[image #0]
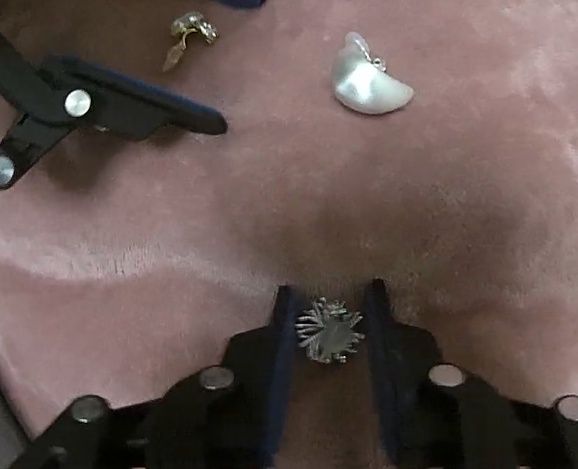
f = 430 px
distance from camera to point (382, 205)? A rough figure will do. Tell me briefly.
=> That's 112 mm.
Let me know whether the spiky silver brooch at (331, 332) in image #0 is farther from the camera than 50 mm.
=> Yes.
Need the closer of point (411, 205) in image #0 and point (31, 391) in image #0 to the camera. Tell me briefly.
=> That would be point (411, 205) in image #0.
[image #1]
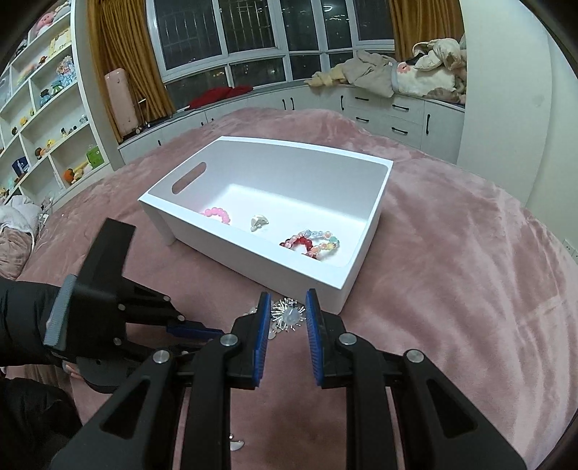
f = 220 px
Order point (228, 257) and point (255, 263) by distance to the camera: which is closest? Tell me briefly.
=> Pretty sure it's point (255, 263).
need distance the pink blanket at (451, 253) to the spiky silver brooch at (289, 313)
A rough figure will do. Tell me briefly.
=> About 201 mm.
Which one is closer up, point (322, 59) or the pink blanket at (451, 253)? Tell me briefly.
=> The closer one is the pink blanket at (451, 253).
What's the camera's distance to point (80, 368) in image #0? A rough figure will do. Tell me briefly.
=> Looks like 131 mm.
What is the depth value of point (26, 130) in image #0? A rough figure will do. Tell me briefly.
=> I'd say 93 mm.
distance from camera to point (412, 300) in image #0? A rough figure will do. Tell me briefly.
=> Roughly 109 mm from the viewpoint.
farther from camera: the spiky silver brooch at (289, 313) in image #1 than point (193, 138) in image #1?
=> No.
